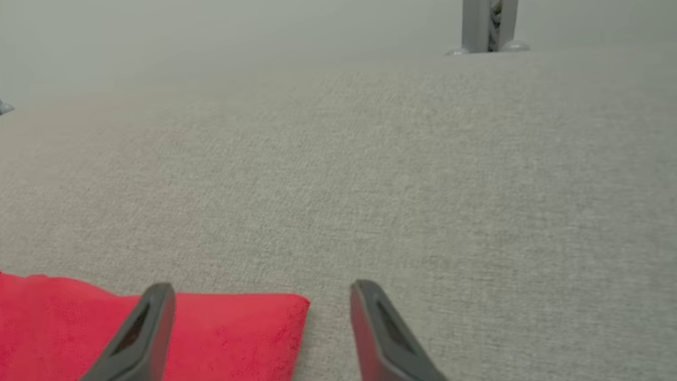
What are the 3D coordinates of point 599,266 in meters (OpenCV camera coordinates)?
(0.105, 0.032, 0.195)

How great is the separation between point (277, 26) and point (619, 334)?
63.0cm

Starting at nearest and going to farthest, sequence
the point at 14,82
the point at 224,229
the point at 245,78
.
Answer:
the point at 224,229, the point at 245,78, the point at 14,82

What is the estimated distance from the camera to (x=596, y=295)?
0.607 ft

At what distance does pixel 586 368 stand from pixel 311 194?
0.507ft

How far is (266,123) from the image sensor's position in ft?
1.115

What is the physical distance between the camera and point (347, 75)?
39.6 centimetres

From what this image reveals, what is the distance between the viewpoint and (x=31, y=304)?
0.183 m

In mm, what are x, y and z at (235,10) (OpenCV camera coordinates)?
(-157, -271, 687)

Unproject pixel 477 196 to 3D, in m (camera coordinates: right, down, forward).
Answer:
(0.069, 0.004, 0.238)

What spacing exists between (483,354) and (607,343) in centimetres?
4.2

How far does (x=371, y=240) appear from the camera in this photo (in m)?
0.224

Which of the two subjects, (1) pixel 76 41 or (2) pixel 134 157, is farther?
(1) pixel 76 41

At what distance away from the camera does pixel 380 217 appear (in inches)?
9.26

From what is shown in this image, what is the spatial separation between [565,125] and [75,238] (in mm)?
307

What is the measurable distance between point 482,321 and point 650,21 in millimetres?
579

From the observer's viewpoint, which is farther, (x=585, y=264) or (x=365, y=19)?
(x=365, y=19)

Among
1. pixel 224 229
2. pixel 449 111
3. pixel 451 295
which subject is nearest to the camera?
pixel 451 295

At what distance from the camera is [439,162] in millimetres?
264

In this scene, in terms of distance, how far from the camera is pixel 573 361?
0.542 ft

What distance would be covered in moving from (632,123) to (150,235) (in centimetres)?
27.9

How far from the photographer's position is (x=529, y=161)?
25.4 centimetres

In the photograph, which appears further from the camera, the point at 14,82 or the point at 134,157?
the point at 14,82
